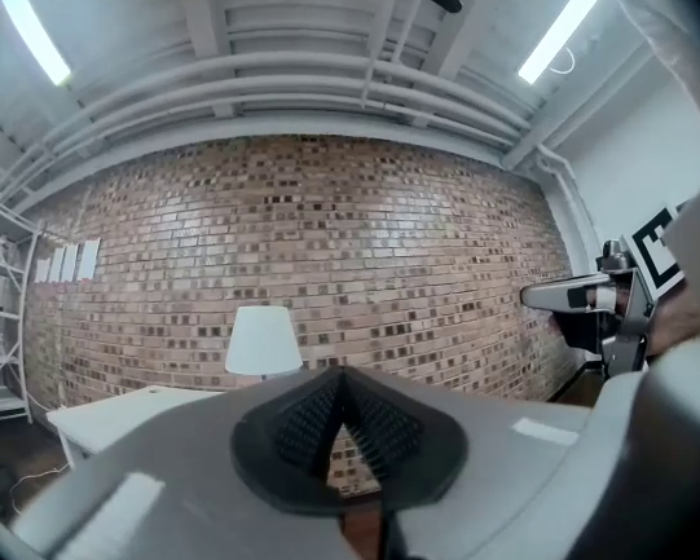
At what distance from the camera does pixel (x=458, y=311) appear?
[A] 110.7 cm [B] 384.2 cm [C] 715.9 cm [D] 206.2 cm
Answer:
[A] 110.7 cm
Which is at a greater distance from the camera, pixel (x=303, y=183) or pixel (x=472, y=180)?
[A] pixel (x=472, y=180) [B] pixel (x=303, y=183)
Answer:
[A] pixel (x=472, y=180)
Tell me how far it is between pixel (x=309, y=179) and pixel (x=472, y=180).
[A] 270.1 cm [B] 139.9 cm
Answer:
[B] 139.9 cm
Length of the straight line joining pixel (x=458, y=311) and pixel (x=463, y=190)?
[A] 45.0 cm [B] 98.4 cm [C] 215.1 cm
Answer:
[B] 98.4 cm
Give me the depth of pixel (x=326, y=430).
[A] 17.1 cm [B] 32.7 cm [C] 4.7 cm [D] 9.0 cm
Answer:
[D] 9.0 cm
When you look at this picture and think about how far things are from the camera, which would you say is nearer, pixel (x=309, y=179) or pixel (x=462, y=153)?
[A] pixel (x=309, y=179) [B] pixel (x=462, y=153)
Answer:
[A] pixel (x=309, y=179)
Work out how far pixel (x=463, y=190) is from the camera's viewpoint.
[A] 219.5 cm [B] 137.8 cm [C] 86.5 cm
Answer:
[B] 137.8 cm
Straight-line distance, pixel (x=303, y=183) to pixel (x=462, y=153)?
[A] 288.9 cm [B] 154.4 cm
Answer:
[B] 154.4 cm
